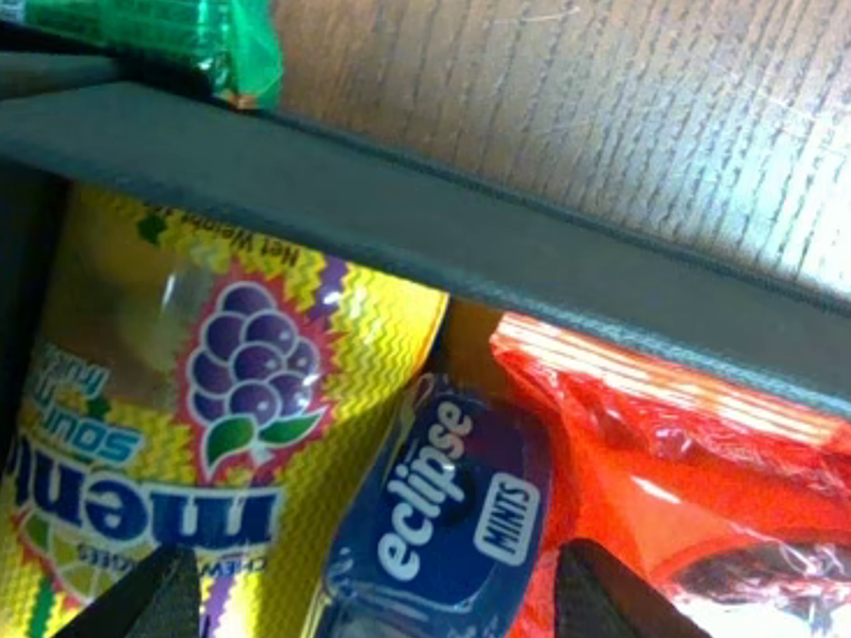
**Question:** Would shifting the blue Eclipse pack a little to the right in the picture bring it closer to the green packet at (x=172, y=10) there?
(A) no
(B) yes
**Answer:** (A) no

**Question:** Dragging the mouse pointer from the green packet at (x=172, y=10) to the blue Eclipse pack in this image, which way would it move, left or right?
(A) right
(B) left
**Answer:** (A) right

